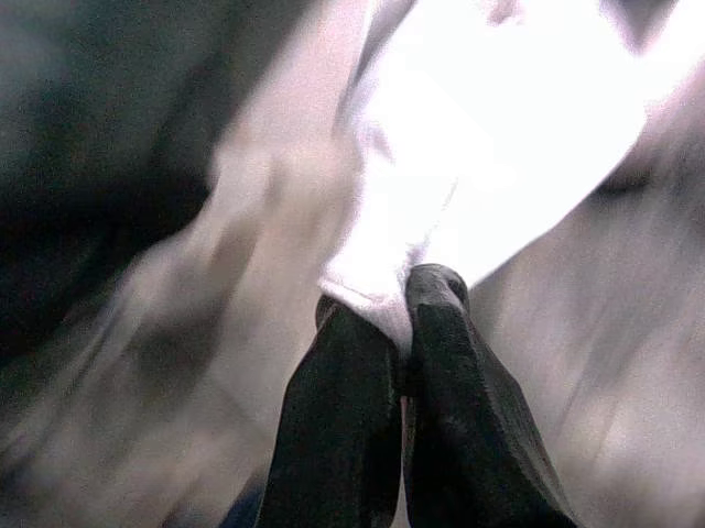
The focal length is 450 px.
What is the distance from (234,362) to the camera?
98.2 cm

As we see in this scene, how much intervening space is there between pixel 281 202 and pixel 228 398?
0.466 m

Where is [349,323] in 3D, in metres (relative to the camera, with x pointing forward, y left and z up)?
(0.069, 0.001, -0.009)

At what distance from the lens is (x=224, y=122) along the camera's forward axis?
35.34 inches

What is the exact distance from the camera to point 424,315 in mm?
71

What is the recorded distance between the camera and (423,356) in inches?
2.60

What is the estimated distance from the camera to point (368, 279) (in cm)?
7.6

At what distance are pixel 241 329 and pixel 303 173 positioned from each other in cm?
35.8

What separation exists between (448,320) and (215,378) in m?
1.024

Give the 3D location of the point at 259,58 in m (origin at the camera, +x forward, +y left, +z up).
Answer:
(0.874, 0.193, 0.407)

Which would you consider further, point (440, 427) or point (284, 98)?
point (284, 98)

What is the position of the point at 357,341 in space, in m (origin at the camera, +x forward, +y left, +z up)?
(0.067, 0.000, -0.011)

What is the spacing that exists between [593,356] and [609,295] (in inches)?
4.50

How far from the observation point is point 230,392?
1004 mm

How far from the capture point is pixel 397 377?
0.066m

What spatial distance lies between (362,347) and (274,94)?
890mm

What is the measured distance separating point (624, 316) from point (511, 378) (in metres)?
0.803

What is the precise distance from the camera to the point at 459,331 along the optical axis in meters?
0.069

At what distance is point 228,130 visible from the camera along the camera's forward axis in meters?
0.897

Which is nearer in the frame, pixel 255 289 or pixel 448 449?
pixel 448 449

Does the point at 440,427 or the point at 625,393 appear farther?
the point at 625,393
